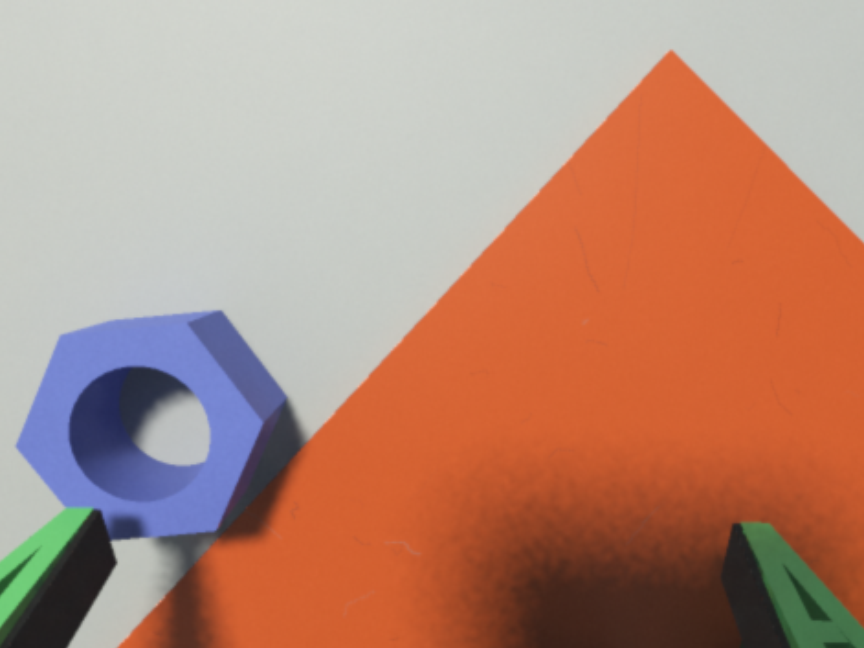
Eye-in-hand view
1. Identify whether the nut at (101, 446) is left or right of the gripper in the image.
Left
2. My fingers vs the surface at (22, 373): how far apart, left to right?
Left 6.9 cm
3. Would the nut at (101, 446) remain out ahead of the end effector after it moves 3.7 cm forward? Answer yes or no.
No
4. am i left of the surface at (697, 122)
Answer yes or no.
Yes
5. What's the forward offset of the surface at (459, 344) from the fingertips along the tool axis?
Approx. 3.2 cm
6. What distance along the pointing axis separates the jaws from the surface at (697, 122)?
Approx. 4.7 cm
